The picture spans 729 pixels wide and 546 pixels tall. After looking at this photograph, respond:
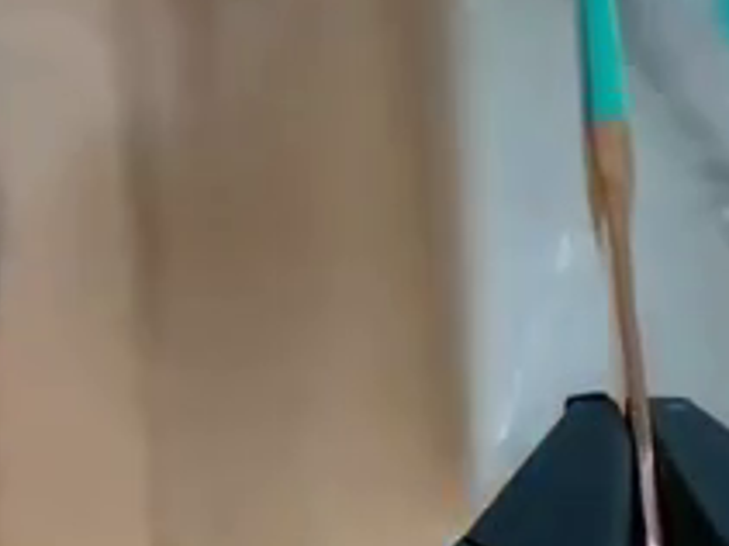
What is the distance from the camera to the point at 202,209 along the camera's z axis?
25.0cm

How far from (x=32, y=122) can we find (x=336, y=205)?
6.4cm

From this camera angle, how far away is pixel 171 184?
0.249 meters

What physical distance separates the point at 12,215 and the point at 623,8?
0.134 m

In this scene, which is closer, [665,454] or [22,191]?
[665,454]

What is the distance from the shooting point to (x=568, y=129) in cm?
25.1

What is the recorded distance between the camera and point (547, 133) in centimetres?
25.1

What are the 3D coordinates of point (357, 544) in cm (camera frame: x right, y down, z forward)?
(-0.1, 6.3, 26.6)

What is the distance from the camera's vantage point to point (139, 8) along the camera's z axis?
242mm

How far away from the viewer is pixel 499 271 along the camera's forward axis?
0.835 feet

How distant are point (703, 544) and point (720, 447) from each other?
12 mm

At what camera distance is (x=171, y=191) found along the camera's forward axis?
249mm

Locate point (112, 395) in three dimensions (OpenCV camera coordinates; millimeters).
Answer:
(-53, 26, 255)

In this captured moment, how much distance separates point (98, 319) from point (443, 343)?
0.075 m

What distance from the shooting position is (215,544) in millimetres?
263

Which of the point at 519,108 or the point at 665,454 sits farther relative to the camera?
the point at 519,108
